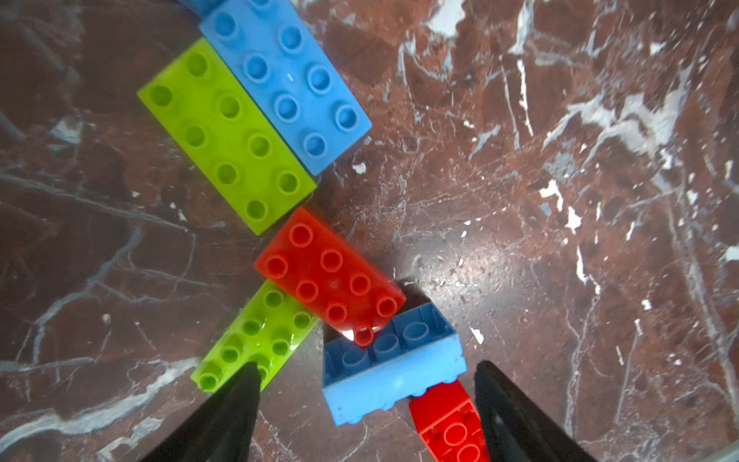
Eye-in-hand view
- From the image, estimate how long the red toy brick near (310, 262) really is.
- 6.2 cm
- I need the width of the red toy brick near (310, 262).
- 3.2 cm
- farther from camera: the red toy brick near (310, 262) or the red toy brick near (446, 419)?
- The red toy brick near (446, 419)
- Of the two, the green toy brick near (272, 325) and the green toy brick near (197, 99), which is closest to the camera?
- The green toy brick near (197, 99)
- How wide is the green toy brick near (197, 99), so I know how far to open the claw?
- 3.1 cm
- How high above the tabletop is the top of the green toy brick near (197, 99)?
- 2.4 cm
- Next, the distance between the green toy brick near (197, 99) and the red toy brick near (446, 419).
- 17.8 cm
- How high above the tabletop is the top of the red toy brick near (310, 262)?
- 2.4 cm
